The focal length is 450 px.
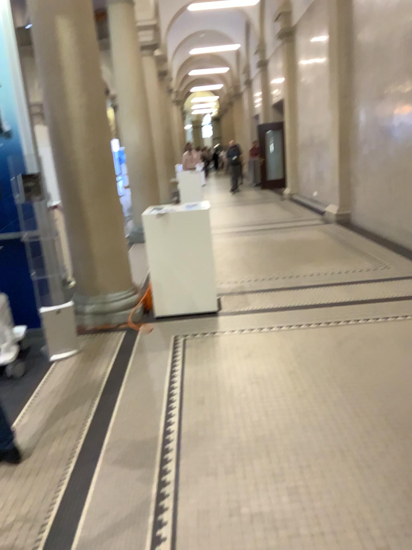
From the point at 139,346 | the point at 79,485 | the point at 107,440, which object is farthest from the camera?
the point at 139,346

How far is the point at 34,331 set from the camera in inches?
158

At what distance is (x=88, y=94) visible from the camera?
12.5 ft

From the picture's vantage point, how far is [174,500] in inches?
79.4

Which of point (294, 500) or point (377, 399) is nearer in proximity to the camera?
point (294, 500)

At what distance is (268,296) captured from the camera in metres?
4.58

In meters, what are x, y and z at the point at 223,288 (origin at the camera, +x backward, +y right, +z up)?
(-4.86, 0.18, -0.16)

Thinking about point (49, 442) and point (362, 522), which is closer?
point (362, 522)

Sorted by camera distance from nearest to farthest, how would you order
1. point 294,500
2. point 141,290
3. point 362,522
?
point 362,522
point 294,500
point 141,290

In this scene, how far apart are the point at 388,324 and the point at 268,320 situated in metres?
0.99

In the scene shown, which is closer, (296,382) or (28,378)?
(296,382)

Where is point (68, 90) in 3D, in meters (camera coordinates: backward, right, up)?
(-3.72, -1.14, 1.50)

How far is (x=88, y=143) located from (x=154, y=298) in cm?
148

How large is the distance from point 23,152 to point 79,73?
80cm

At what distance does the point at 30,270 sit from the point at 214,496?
249cm

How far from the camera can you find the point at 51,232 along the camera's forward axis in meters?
3.63

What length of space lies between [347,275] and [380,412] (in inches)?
99.8

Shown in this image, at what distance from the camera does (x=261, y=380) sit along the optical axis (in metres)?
2.98

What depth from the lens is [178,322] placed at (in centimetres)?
415

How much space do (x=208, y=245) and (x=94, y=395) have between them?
1707 mm

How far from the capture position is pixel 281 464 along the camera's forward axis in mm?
2186

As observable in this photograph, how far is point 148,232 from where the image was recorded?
4055mm

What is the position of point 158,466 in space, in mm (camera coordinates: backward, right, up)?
(-2240, -237, -952)
